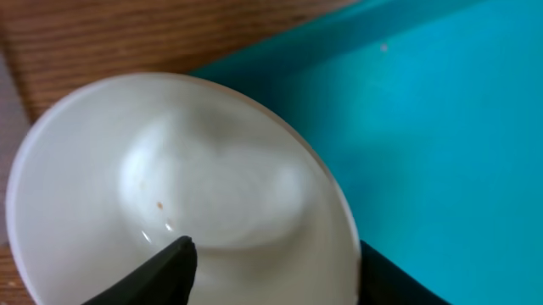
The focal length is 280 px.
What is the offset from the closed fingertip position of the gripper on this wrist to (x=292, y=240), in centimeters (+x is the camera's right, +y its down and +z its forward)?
(1.0, 0.6, 3.0)

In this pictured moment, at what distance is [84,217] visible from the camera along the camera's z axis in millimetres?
114

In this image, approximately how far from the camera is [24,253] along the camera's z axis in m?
0.10

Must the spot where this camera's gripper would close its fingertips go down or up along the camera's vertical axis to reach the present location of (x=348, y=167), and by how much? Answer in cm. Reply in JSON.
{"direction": "up", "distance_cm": 2.7}

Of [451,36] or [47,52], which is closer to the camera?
[451,36]

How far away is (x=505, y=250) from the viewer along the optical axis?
0.405ft

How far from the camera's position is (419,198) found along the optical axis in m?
0.12

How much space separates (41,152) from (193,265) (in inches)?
2.66

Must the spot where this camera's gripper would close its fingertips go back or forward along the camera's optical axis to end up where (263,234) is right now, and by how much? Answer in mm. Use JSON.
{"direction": "forward", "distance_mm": 34}

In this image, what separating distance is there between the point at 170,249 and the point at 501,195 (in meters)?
0.13

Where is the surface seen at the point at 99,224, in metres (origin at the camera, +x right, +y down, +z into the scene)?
(-0.075, 0.031, 0.118)

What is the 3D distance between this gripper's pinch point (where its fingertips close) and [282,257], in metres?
0.04

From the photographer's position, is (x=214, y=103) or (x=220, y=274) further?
(x=220, y=274)

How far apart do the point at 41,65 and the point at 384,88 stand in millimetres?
163

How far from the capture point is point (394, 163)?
0.12 m

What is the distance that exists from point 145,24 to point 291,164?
89 mm

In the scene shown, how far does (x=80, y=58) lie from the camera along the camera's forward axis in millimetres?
132

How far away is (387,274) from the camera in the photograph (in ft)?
0.22

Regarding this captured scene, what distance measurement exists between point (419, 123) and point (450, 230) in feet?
0.17

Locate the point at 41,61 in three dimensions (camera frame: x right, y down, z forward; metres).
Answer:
(-0.114, -0.046, 0.135)

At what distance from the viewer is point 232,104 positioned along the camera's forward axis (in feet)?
0.36

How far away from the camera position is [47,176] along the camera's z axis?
101mm

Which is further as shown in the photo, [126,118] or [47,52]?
[47,52]

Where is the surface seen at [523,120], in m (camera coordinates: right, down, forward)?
(0.099, -0.013, 0.108)
